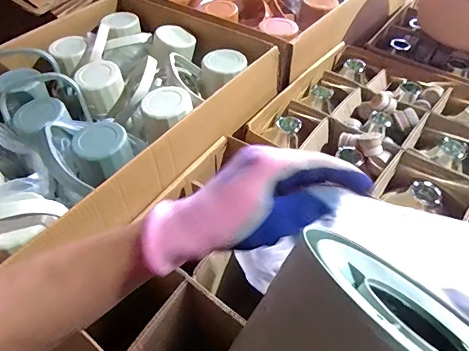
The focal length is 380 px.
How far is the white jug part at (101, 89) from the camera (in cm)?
88.0
